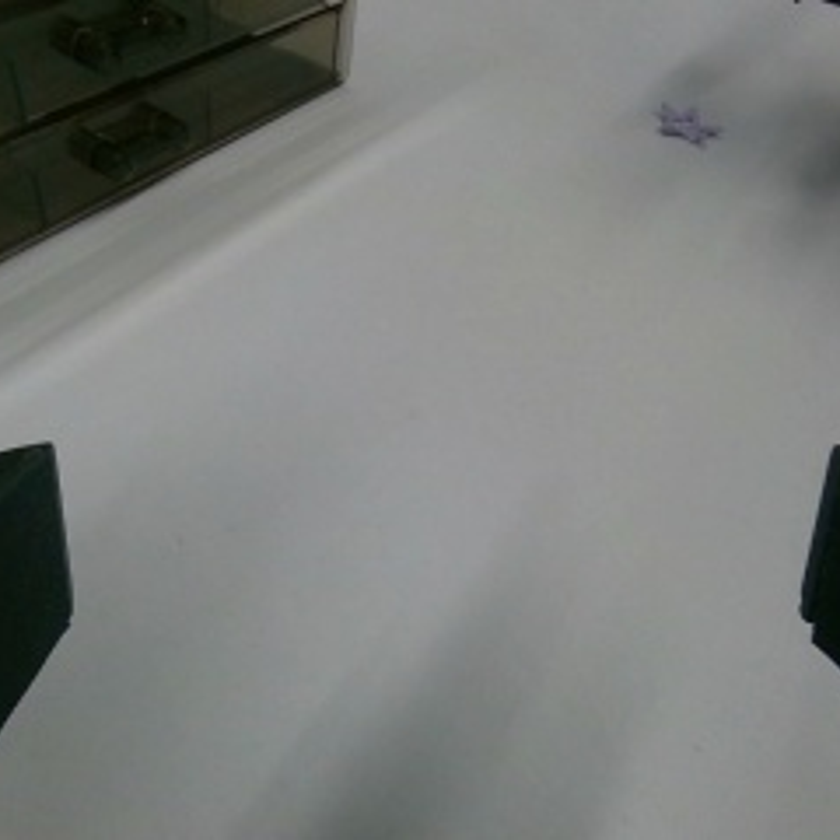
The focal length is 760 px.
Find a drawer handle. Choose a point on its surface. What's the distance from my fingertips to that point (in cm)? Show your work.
Where the fingertips would meet: at (432, 470), depth ≈ 11.4 cm
Drawer handle: at (124, 148), depth ≈ 23.8 cm
Forward = object depth − fingertip depth = 23.8 − 11.4 = 12.4 cm
Right of the fingertips ≈ -8.6 cm
Down from the fingertips ≈ -9.3 cm
Distance = √(forward² + right² + down²) = √(12.4² + (-8.6)² + (-9.3)²) = 17.7 cm
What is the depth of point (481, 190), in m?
0.288
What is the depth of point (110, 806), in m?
0.142
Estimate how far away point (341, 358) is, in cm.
22.3
